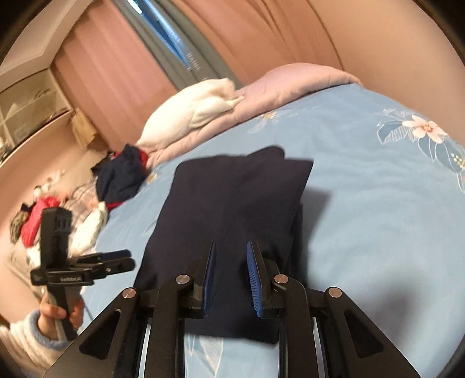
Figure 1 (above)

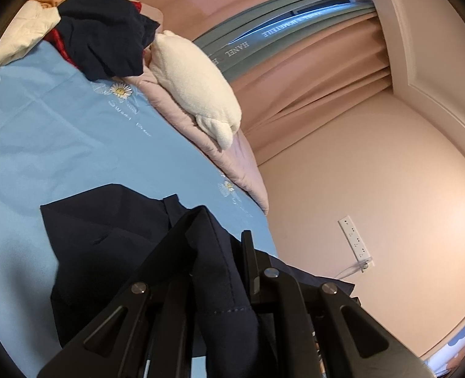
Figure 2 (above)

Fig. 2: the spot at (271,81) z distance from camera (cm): 118
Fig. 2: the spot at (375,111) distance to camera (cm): 123
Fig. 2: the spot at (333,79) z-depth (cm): 117
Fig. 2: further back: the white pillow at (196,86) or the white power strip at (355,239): white power strip
